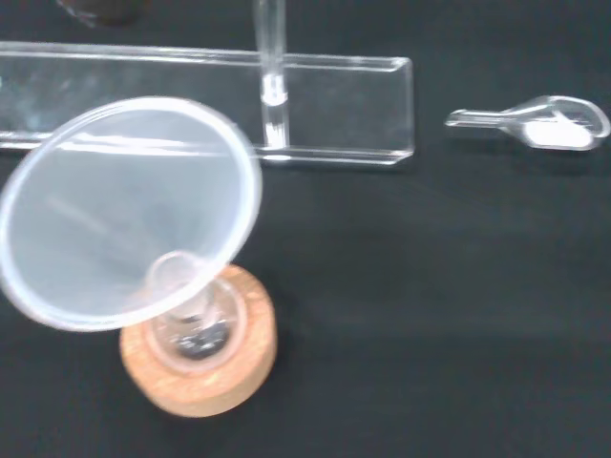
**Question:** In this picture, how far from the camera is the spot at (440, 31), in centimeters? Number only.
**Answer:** 47.5

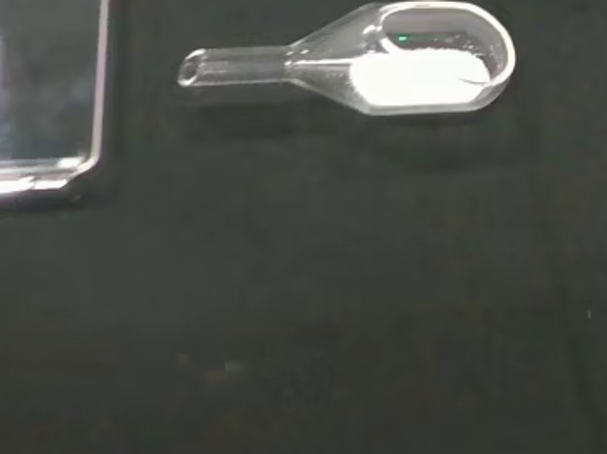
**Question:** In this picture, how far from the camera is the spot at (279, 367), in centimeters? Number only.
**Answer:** 29.2

